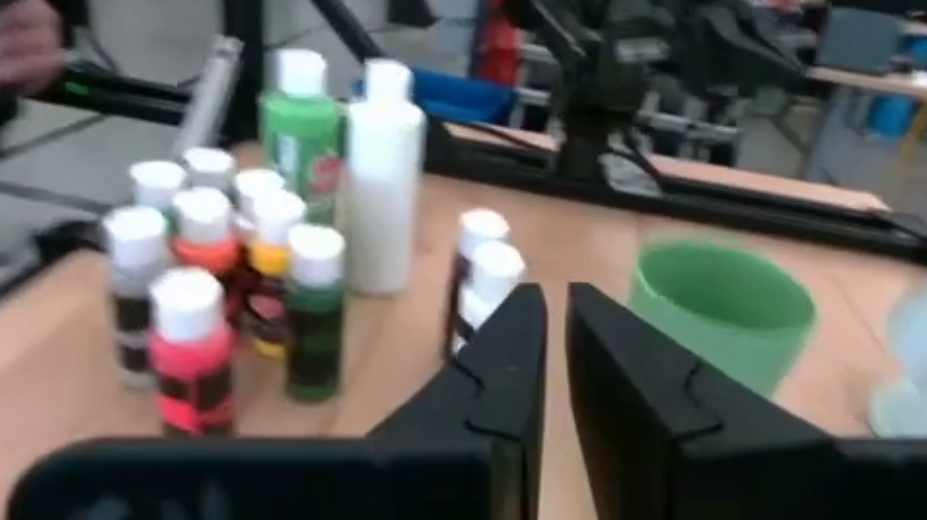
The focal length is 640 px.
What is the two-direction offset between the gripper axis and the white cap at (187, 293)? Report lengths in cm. Left: 14.5 centimetres, then down: 7.9 centimetres
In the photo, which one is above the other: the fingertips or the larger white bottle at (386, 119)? The larger white bottle at (386, 119)
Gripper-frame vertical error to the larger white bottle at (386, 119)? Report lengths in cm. Down: 3.8 centimetres
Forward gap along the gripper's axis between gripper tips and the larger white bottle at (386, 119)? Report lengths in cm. 30.2 centimetres
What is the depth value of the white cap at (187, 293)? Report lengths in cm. 27.7 centimetres
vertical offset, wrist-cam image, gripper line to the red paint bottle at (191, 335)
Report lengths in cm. Down: 9.6 centimetres
